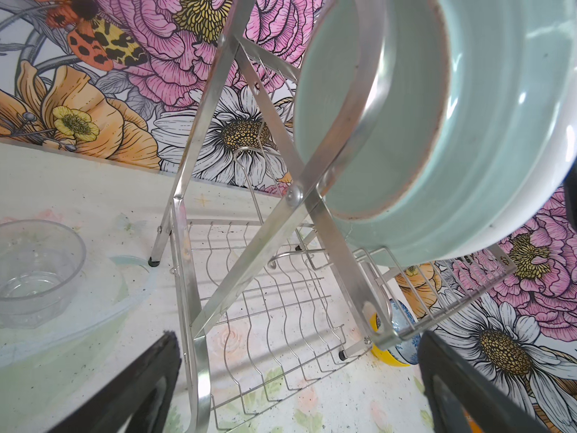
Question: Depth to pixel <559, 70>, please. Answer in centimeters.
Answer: It's 8.3 cm away.

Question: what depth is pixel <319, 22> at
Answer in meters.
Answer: It's about 0.170 m away.

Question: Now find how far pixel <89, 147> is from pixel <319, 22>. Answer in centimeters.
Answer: I get 48.6 cm.

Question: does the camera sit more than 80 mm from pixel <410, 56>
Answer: Yep

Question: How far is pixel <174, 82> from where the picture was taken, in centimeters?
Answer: About 42.0 cm.

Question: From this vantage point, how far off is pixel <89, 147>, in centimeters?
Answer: The camera is 46.3 cm from pixel <89, 147>.

